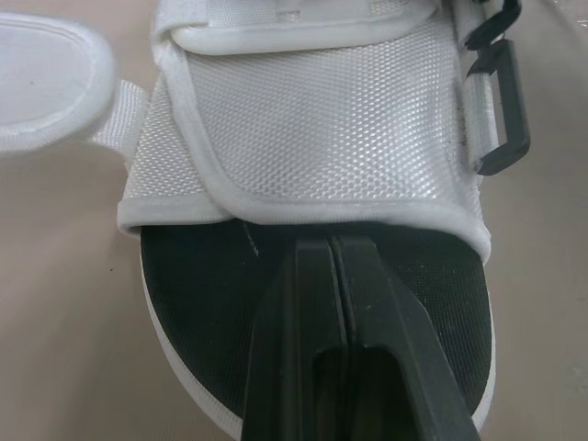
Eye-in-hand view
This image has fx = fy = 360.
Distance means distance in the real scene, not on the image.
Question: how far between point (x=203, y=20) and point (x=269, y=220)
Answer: 7.0 cm

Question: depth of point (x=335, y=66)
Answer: 10.6 cm

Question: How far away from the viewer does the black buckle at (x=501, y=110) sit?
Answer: 10.2 cm

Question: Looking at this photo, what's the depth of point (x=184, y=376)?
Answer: 9.3 cm

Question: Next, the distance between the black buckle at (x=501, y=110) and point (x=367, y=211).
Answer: 5.1 cm

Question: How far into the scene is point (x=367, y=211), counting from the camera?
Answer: 9.2 cm

